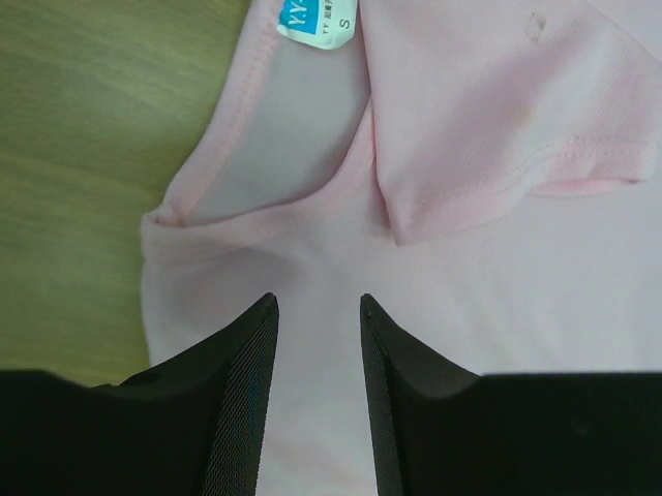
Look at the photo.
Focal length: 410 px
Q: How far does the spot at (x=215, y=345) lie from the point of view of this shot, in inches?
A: Close to 3.7 in.
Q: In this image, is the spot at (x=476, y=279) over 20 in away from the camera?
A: no
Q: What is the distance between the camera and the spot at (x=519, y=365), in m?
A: Estimated at 0.226 m.
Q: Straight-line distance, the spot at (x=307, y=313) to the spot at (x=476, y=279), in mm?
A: Best guess: 89 mm.
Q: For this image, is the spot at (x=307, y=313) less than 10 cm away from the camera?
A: no
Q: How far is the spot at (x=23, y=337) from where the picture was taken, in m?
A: 0.158 m, roughly.
